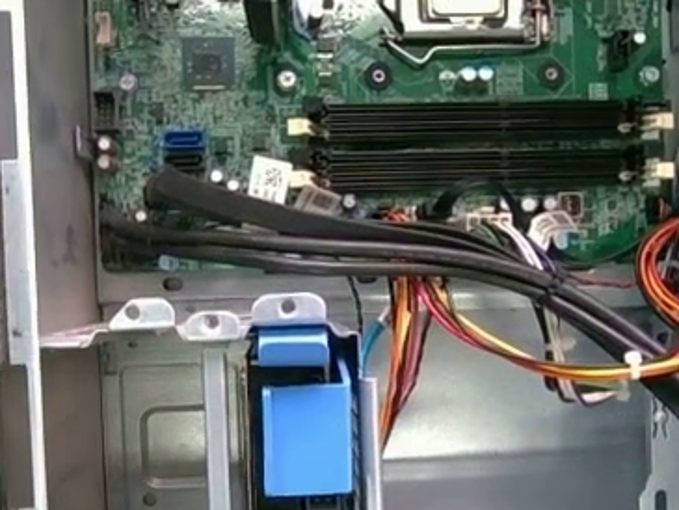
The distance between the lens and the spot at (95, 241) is 30 centimeters.
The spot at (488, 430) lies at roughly 33 centimeters from the camera.
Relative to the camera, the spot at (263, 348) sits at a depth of 17 centimeters.
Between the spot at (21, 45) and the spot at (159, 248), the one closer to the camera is the spot at (21, 45).
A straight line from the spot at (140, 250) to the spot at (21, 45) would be 12 centimeters long.
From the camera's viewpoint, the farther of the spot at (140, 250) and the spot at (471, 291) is the spot at (471, 291).
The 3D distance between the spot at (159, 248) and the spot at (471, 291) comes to 15 centimeters.
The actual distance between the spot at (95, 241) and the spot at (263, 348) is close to 16 centimeters.
